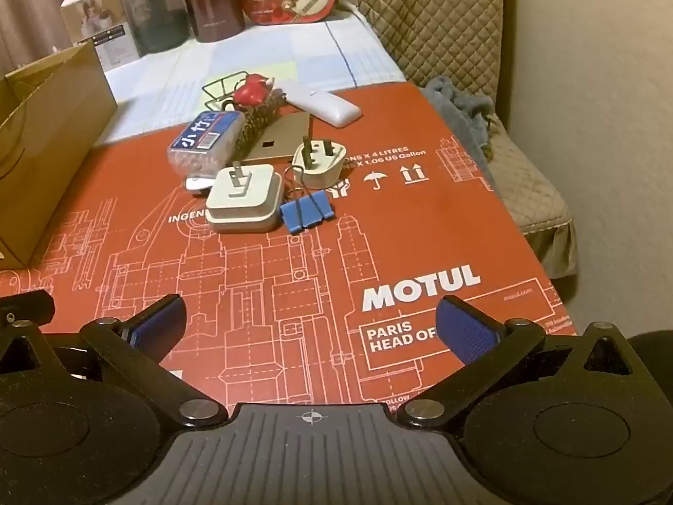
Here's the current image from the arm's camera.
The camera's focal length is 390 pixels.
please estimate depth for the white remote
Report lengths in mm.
438 mm.
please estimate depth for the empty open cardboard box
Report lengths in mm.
327 mm.
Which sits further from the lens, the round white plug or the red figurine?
The red figurine.
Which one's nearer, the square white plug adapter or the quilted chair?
The square white plug adapter.
